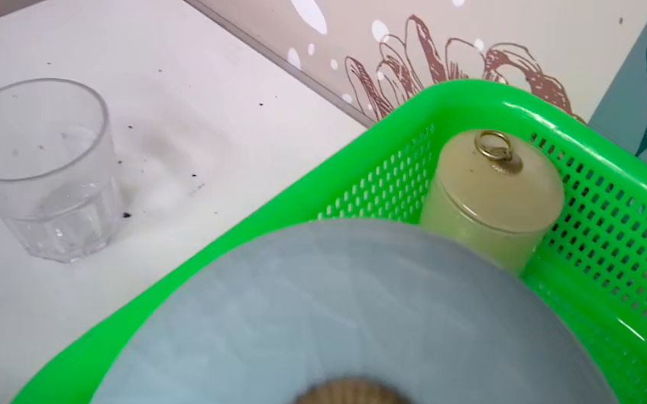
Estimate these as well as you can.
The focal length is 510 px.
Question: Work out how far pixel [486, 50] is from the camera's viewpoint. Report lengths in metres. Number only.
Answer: 0.397

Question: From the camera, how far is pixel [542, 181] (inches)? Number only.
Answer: 12.1

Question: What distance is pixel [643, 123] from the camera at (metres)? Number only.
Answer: 0.349

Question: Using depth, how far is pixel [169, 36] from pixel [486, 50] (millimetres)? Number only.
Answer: 313

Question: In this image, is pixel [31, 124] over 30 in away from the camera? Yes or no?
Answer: No

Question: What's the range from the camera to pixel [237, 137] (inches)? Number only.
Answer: 17.5

